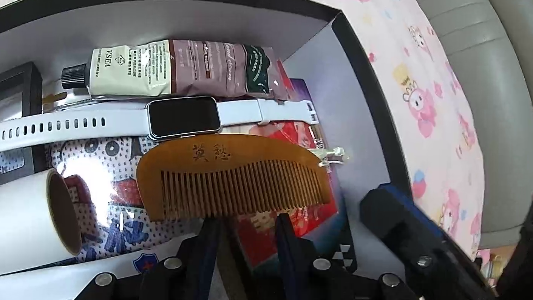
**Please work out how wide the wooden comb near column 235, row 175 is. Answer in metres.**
0.048

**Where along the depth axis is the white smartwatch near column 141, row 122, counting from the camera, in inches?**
4.7

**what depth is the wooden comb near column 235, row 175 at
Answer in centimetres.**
13.5

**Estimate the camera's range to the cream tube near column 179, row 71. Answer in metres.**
0.122

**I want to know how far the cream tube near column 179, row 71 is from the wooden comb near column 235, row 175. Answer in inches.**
2.7

